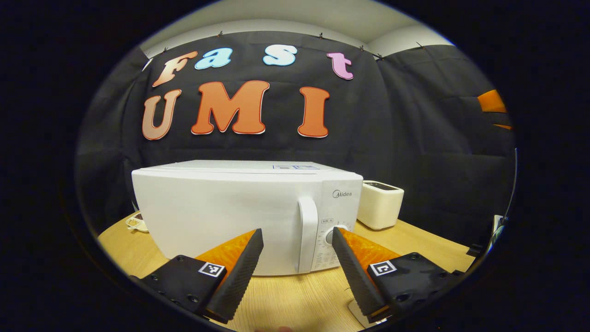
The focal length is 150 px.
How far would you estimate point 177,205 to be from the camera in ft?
0.513

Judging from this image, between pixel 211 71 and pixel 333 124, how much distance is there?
75.2cm

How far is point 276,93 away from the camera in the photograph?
0.631 meters

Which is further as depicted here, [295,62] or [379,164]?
[379,164]

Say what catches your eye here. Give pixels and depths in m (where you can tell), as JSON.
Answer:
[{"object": "round knob", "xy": [330, 236]}, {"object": "white microwave oven", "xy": [221, 212], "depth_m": 0.167}, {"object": "white toaster", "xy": [380, 204], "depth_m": 0.389}, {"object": "wooden table", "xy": [286, 300]}]

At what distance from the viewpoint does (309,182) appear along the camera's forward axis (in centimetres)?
17.6

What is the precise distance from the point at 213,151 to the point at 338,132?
0.625m

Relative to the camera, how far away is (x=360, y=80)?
29.85 inches

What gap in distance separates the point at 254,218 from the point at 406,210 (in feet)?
3.102

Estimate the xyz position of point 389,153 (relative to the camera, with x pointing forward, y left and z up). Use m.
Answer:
(0.824, -0.628, 0.112)

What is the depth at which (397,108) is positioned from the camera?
777 millimetres

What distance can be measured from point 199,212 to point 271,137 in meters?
0.541

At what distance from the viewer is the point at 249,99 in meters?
0.603

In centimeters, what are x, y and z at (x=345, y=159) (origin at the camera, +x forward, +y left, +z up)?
(75.0, -27.7, 5.7)

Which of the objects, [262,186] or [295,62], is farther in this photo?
[295,62]

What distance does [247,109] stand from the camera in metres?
0.608

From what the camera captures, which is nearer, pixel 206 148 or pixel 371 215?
pixel 371 215

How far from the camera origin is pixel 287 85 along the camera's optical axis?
639 mm
